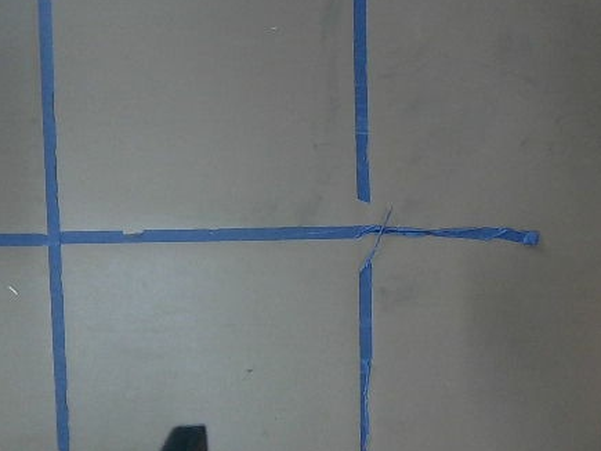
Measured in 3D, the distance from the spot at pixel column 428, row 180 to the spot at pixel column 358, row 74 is 3.9 inches.
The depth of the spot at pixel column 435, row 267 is 19.6 inches.
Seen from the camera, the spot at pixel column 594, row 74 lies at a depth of 18.6 inches.
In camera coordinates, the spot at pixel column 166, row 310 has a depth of 20.6 inches.
